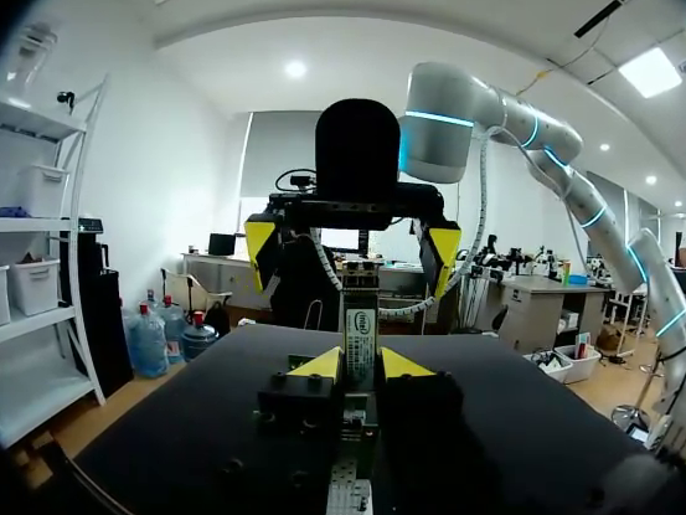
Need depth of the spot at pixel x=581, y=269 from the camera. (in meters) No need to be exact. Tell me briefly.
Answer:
That's 2.0 m.
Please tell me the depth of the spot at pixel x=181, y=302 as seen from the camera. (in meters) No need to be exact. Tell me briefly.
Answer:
Approximately 1.8 m.
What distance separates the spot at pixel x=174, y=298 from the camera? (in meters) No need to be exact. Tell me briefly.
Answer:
The depth is 1.8 m.
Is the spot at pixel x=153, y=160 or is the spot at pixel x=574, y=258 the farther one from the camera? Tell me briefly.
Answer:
It's the spot at pixel x=574, y=258.
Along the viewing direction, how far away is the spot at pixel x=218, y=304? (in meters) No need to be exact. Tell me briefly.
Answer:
Its depth is about 2.0 m.
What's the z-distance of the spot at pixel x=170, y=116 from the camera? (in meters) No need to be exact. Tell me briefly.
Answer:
Depth: 1.8 m.
